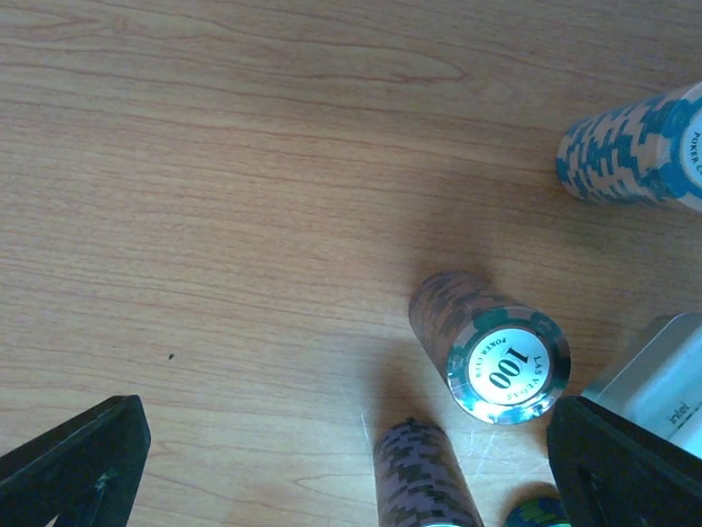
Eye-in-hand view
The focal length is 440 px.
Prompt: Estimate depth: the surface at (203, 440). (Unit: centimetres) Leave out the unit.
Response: 21.5

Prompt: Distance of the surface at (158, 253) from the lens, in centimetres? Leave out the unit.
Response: 20.0

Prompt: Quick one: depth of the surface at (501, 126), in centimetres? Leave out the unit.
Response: 19.2

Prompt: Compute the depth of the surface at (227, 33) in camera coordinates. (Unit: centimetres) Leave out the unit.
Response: 18.5

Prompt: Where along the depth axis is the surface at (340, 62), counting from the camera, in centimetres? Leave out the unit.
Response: 18.8

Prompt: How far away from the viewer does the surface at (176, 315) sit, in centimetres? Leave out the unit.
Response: 20.5

